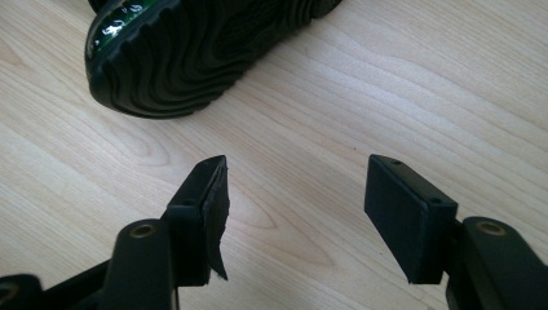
How far from the camera would you say point (x=420, y=154) is in centimeters? 17 cm
How far from the camera would you say point (x=51, y=202) is in centimeters? 18 cm
How far from the camera would you say point (x=179, y=100) is in centimeters? 15 cm
How far from the camera would you say point (x=158, y=213) is in centimeters? 17 cm
How far from the camera would you say point (x=431, y=150) is in centimeters? 17 cm
How far from the camera would you say point (x=339, y=100) is in centimeters? 17 cm
How far off is point (x=225, y=247) from whoever took this picture in centimeters? 17 cm
What's the length of the vector from point (x=158, y=213) to point (x=420, y=154) in centimeters? 16 cm
